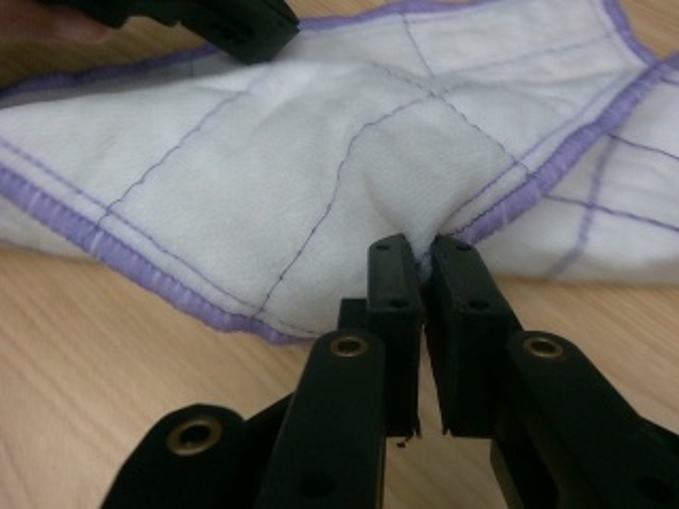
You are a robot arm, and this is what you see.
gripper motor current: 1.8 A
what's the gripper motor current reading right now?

the gripper motor current is 1.8 A.

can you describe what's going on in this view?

a white cloth with purple edging and thin purple lines is lying crumpled on a light wood-look surface. black gripper jaws at the bottom are right at its edge, and another black gripper-like part reaches in from the top left.

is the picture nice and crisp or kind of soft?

it's a bit soft and grainy, though the main shapes are still easy to make out.

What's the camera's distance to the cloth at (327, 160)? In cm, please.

14.3

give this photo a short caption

robot gripper at the edge of a purple-trimmed white cloth

